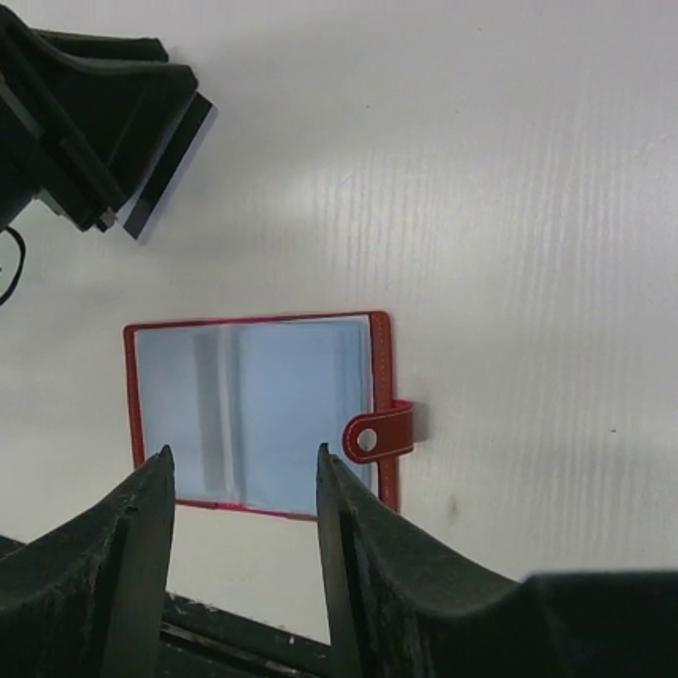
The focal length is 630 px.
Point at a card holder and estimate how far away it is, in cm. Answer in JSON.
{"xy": [245, 396], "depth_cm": 32.3}
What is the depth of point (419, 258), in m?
0.278
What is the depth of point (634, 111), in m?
0.232
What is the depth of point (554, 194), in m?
0.248
